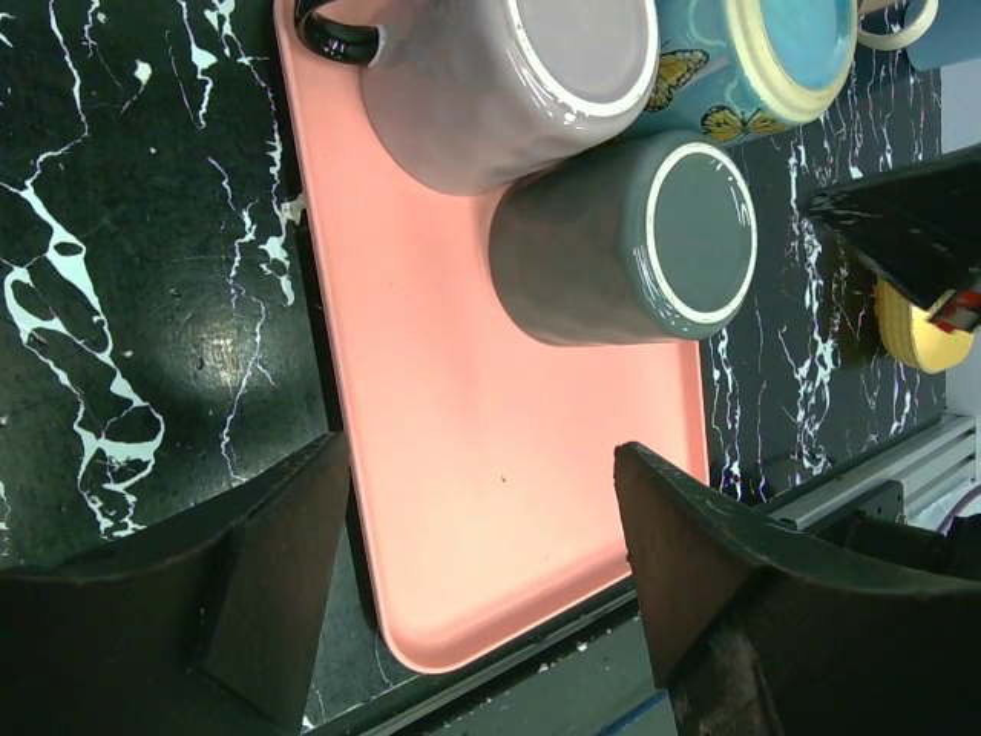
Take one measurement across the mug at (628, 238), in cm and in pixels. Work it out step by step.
Actual size ≈ 11.7 cm
Edge pixels: (490, 248), (756, 230)
Size in pixels = √((756 − 490)² + (248 − 230)²) = 267 px
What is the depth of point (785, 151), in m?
0.427
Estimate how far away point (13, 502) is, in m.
0.186
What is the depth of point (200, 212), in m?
0.213
